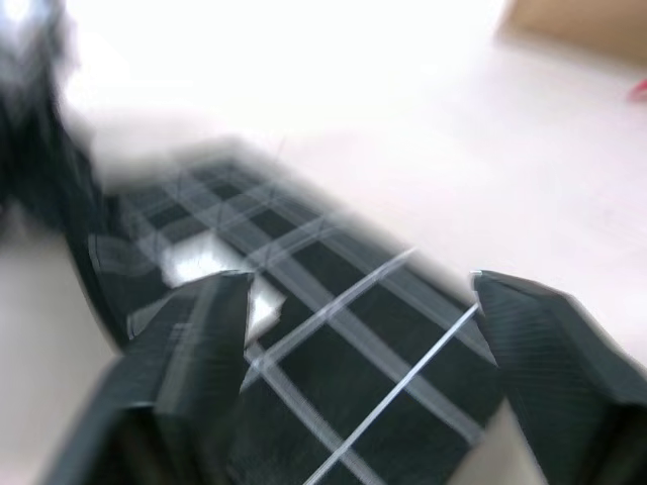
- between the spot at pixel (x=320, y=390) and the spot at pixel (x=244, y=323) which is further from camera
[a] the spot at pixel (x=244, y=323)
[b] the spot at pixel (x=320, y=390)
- [b] the spot at pixel (x=320, y=390)
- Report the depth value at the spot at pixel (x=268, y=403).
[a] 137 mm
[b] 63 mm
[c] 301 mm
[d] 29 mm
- [a] 137 mm
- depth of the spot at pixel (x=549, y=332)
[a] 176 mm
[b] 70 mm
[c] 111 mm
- [b] 70 mm
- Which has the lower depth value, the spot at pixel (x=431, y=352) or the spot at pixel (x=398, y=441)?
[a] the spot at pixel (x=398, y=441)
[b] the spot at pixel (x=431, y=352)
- [a] the spot at pixel (x=398, y=441)
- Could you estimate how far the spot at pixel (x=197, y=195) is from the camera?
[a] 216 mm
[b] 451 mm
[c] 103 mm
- [a] 216 mm
